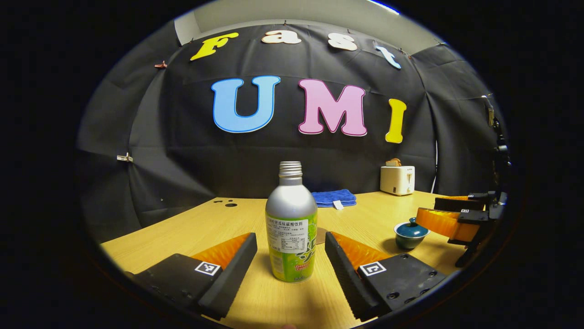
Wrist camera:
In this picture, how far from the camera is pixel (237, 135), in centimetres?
Roughly 59.7 centimetres.

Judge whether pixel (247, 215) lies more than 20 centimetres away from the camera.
yes

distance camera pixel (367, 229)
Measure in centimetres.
It's about 31.9 centimetres away.

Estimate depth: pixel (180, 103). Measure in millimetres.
Around 511 millimetres.

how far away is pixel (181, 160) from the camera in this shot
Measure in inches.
Somewhere near 22.5 inches.

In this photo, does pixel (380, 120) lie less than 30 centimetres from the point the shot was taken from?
no

